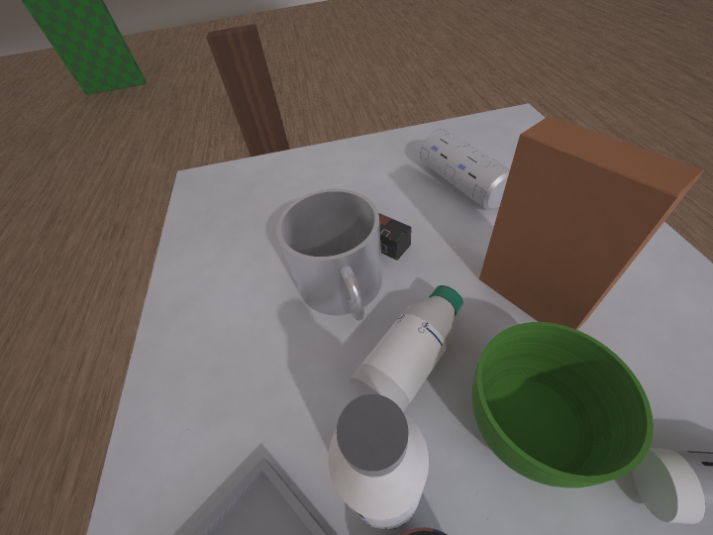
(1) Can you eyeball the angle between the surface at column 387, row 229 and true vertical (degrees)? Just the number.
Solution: 90
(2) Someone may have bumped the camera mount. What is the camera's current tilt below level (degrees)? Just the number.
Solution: 50
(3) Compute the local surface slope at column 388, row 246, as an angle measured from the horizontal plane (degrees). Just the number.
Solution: 90
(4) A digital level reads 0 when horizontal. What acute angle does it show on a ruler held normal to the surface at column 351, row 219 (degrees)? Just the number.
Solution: 0
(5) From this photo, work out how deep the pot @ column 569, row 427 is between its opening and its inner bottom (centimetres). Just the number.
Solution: 6.7
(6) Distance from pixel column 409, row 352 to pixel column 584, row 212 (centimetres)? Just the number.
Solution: 16.1
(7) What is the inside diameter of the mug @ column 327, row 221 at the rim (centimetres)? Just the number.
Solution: 8.9
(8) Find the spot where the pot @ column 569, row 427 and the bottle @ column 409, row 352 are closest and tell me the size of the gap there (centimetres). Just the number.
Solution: 3.2
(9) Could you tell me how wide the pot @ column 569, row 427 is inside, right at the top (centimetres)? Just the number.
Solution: 9.8
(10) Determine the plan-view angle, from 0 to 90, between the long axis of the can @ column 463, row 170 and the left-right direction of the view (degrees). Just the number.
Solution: 60
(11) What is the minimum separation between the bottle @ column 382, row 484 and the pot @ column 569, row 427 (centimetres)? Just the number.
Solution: 4.9
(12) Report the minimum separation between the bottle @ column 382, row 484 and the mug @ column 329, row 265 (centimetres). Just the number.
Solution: 9.9
